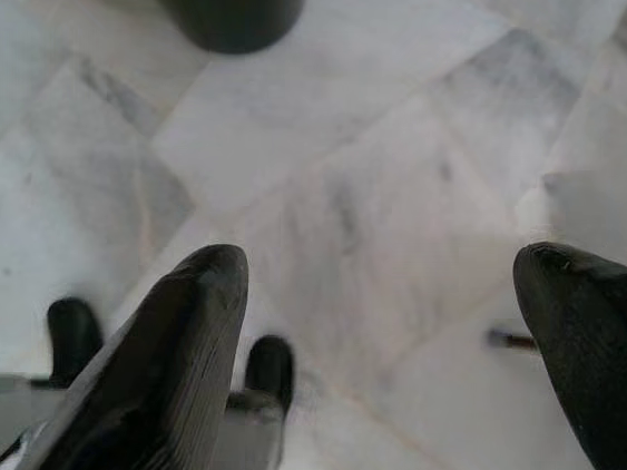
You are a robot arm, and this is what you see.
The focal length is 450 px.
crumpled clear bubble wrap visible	No.
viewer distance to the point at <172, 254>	27.7 inches.
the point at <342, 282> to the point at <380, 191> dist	6.2 inches.
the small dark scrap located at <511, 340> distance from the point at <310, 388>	12.0 inches.
